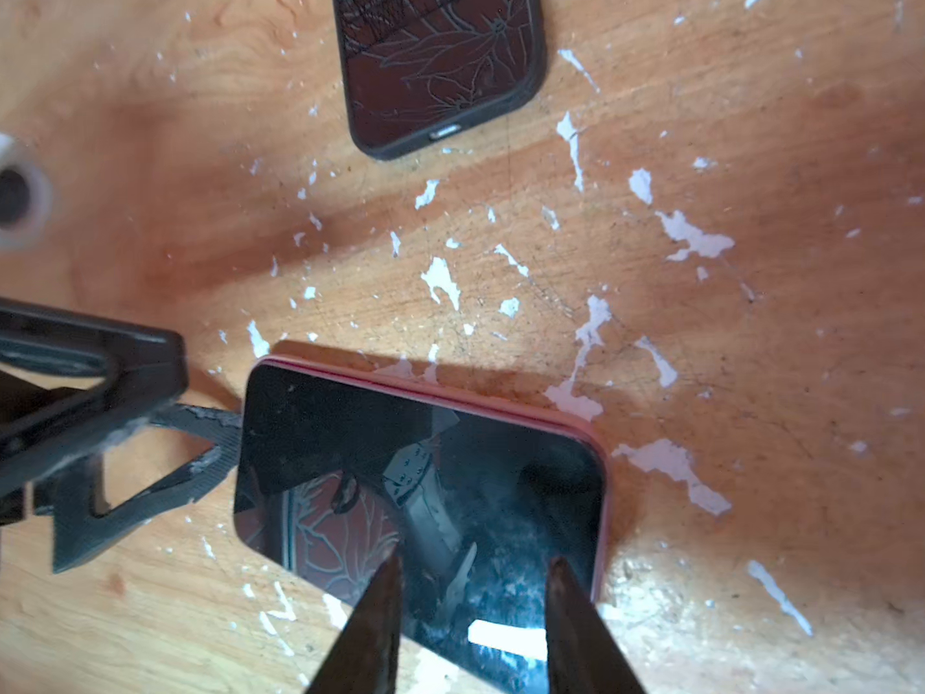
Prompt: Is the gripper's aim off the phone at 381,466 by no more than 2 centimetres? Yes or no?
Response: No

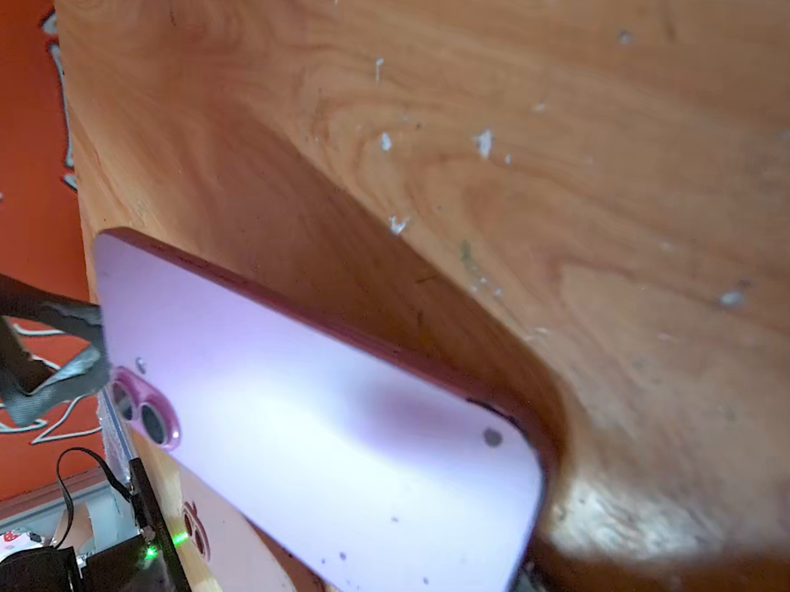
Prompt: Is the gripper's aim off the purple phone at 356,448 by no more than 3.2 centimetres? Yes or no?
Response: Yes

